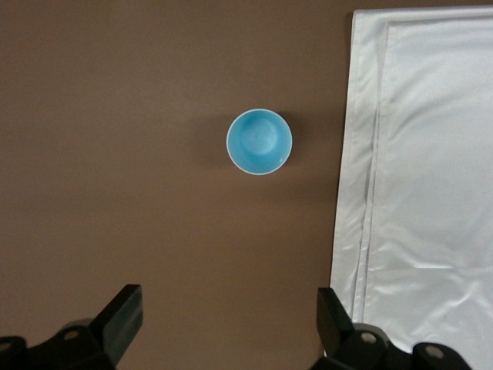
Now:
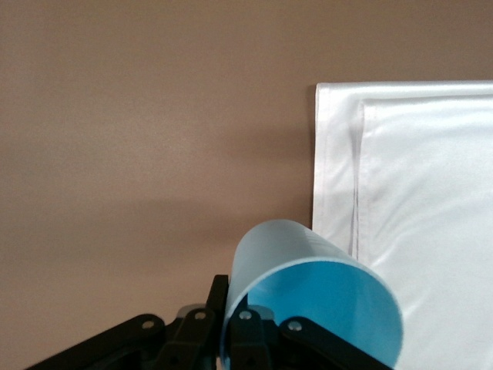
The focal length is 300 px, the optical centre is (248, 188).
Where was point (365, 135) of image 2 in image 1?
[388, 50]
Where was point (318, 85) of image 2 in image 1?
[355, 11]
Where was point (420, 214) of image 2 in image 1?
[427, 112]
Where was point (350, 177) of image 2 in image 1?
[375, 84]
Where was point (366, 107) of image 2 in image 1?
[390, 28]
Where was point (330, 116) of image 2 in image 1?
[363, 35]
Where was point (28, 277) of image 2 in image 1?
[140, 160]
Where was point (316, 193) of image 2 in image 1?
[349, 98]
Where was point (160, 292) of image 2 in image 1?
[234, 171]
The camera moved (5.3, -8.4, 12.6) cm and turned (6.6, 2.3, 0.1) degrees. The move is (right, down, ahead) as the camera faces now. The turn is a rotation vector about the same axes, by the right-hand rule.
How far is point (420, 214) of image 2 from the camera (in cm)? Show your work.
Same point in image 1: (427, 112)
Lens distortion: small
Without the rotation = (427, 112) rotated by (-6.6, -2.3, -0.1) degrees = (407, 149)
Disparity in y = 149 - 214 = -65 px
Pixels from centre = 149 - 188 = -39 px
Depth = (focal length * move down - pixels from centre * move ahead) / disparity = (300 * (-8.4) - (-39) * 12.6) / (-65) = (-2520 - (-491.4)) / (-65) = -2028.6 / (-65) = 31.2 cm
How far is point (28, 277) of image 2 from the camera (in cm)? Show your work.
Same point in image 1: (140, 160)
Lens distortion: small
Without the rotation = (140, 160) rotated by (-6.6, -2.3, -0.1) degrees = (127, 195)
Disparity in x = 127 - 28 = 99 px
Pixels from centre = 127 - 248 = -121 px
Depth = (focal length * move right - pixels from centre * move ahead) / disparity = (300 * 5.3 - (-121) * 12.6) / 99 = (1590 - (-1524.6)) / 99 = 3114.6 / 99 = 31.5 cm
